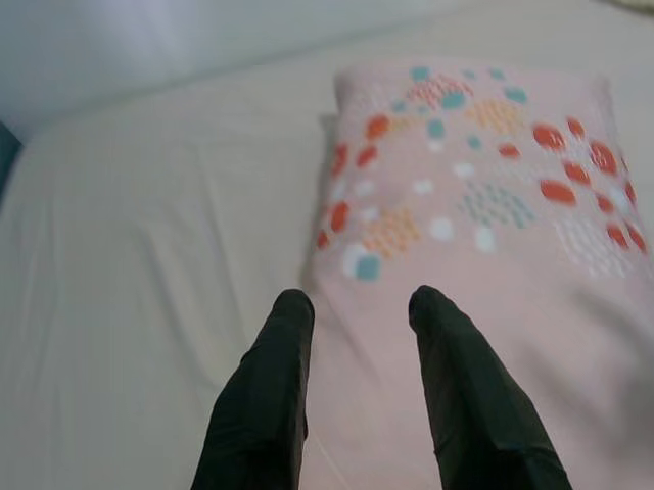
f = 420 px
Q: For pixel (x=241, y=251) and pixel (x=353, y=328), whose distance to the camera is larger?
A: pixel (x=241, y=251)
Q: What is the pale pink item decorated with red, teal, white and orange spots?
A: It looks like a pillow or a similar soft, folded piece of fabric.
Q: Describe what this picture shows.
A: Two dark gripper fingers are held open over a pale pink, spotted fabric item lying on a plain, light-coloured cloth surface.
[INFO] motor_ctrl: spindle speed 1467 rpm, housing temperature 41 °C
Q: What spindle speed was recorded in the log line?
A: 1467 rpm
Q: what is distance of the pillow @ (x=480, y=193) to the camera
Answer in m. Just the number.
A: 0.373
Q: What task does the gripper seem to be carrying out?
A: It seems to be reaching towards a soft fabric item with its jaws open, perhaps to pick it up or fold it.
